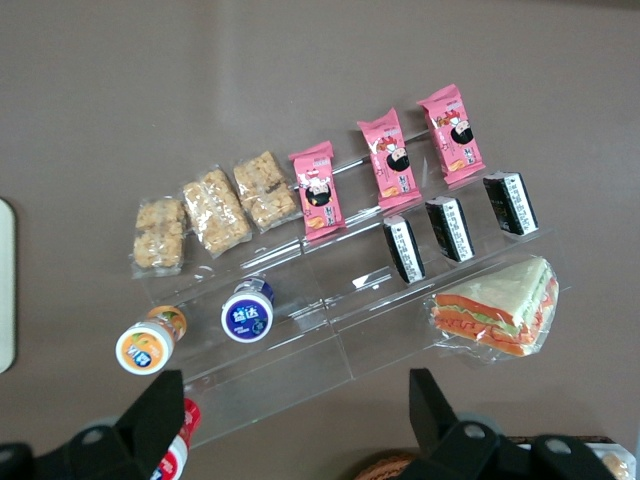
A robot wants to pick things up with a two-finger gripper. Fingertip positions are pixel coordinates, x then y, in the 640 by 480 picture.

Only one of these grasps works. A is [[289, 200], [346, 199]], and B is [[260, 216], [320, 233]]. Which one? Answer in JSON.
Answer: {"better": "A", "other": "finger_hits_object"}

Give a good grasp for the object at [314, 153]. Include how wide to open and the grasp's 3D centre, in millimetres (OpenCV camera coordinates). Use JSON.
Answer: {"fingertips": [[293, 198], [340, 188]], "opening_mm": 67, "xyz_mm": [-10, -66, 537]}

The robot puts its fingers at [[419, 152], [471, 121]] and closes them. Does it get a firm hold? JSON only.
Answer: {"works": true}

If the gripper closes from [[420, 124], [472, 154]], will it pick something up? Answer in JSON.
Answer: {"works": false, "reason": "finger_hits_object"}

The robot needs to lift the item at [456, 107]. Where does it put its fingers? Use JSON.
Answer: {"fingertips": [[418, 151], [474, 128]]}

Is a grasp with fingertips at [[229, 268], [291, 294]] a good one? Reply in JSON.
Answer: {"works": false, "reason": "slips"}

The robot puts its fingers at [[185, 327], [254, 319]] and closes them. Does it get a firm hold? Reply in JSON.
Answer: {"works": false, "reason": "finger_hits_object"}

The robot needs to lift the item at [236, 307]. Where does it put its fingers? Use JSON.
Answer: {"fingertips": [[218, 298], [280, 321]]}

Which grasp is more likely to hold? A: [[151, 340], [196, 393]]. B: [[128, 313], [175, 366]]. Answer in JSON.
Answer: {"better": "B", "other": "finger_hits_object"}

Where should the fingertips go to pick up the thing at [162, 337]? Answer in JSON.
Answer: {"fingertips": [[127, 318], [177, 362]]}

